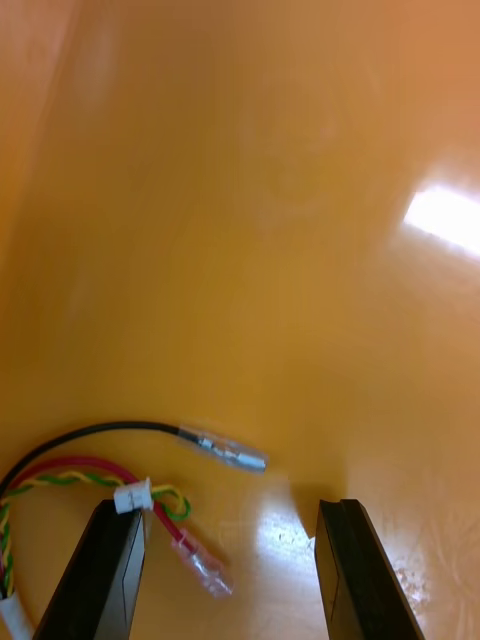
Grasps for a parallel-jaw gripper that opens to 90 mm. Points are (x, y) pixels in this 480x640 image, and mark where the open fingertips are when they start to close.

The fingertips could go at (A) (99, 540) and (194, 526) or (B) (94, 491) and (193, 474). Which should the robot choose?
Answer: B

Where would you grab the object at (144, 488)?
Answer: [[80, 544], [203, 427]]

